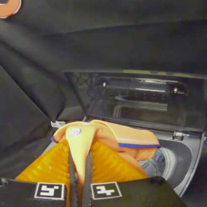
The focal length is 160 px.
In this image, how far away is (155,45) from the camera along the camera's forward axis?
1.788 ft

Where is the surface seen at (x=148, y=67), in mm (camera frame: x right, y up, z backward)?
(196, 169, -657)

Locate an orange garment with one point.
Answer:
[107, 138]

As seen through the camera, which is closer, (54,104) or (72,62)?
(72,62)

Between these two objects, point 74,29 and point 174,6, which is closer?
point 174,6

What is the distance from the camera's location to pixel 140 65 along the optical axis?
0.660 metres

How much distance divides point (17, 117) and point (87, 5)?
985mm

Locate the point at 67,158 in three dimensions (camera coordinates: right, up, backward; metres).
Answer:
(-0.025, -0.049, -0.114)

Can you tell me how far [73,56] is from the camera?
0.708m

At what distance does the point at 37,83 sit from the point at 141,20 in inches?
30.87

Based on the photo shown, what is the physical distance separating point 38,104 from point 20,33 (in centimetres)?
65.3

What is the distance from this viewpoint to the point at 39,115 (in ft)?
3.820

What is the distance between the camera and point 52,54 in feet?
2.376

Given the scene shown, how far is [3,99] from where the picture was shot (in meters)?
0.935

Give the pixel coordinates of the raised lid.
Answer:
(153, 101)

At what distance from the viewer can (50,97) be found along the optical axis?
107.7 centimetres

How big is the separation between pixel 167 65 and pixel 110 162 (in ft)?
2.013

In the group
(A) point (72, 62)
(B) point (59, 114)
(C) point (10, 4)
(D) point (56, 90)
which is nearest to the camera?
(C) point (10, 4)

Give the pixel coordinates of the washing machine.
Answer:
(185, 163)

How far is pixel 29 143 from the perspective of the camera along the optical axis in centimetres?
123.5
